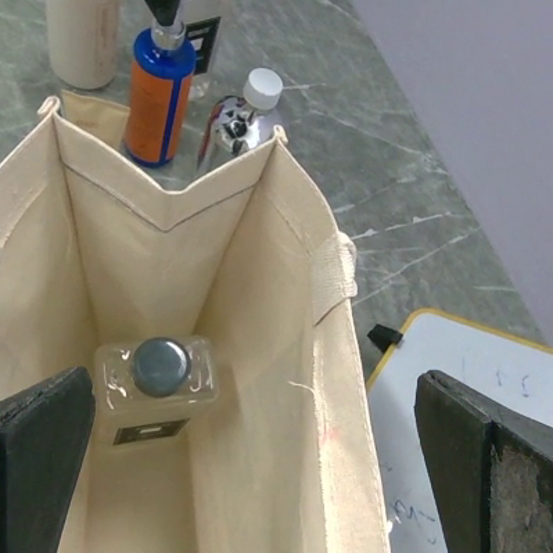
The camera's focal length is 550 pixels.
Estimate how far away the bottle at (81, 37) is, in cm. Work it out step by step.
Physical span ≈ 6.8 cm
Opposite edges: (47, 37), (115, 37)
Span in the image = 115 - 47 = 68 px
Distance from the camera = focal length × physical span / span in the image = 550 × 6.8 / 68 = 55.0 cm
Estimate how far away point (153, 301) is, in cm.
34.0
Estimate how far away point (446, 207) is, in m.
0.703
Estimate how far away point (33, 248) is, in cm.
27.6
